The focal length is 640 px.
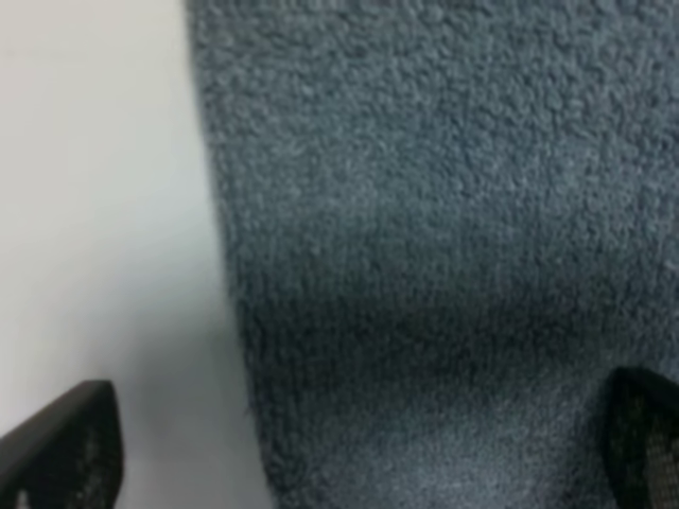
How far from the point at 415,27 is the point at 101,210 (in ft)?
0.180

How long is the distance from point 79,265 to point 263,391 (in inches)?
1.46

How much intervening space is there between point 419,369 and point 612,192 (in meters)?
0.043

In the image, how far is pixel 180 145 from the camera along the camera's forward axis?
9.7 cm

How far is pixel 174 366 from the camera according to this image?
4.45 inches

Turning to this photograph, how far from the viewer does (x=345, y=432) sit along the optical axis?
116 mm

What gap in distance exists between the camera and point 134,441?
11.9cm

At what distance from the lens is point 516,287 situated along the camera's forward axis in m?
0.107

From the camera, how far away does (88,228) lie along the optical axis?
102 millimetres

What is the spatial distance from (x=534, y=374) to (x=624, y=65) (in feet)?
0.173

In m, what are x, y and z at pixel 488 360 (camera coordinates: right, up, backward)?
(0.025, -0.018, -0.112)

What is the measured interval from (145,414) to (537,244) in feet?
0.243

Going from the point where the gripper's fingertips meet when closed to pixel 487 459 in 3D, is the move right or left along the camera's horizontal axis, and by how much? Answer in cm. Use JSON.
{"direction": "right", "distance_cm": 2.4}

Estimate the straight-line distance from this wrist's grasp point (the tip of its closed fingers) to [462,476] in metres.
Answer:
0.023

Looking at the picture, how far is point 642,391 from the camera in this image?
0.375 feet

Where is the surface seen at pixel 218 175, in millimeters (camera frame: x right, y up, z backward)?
(-19, 12, -99)

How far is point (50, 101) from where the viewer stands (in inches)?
3.71

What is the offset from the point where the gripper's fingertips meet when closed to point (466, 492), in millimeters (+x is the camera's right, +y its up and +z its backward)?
(21, -15, -2)

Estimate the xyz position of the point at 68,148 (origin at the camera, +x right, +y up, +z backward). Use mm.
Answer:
(-41, 16, -97)

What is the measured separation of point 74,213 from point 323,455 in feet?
0.196

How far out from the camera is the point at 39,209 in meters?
0.101
